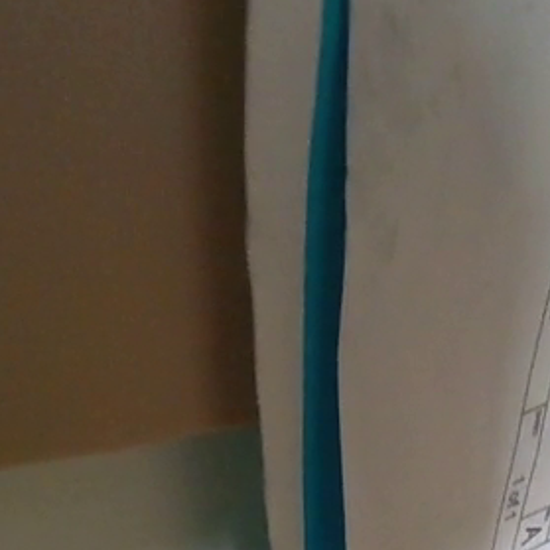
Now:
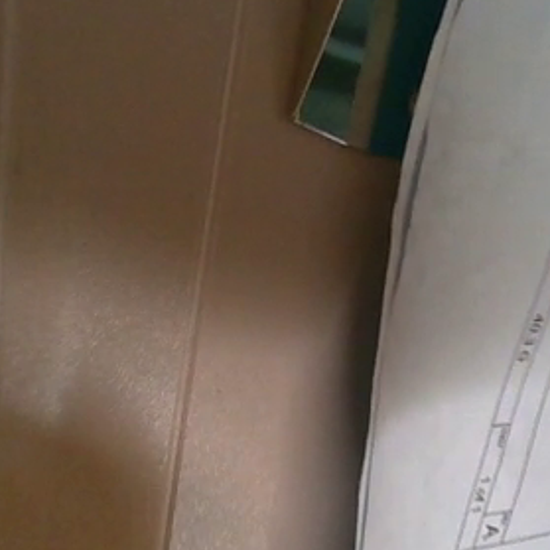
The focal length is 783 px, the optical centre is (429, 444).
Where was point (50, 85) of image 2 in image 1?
out of view
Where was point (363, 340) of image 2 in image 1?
moved
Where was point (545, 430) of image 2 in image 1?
moved
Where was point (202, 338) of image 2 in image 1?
moved
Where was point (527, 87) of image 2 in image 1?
out of view
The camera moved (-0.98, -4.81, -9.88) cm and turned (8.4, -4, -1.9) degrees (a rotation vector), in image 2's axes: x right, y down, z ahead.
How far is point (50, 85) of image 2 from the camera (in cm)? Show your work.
Same point in image 1: out of view, so can't triangulate
Depth ≈ 7.1 cm
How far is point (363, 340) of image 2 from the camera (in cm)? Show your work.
Same point in image 1: it moved, so can't triangulate
Depth ≈ 10.7 cm
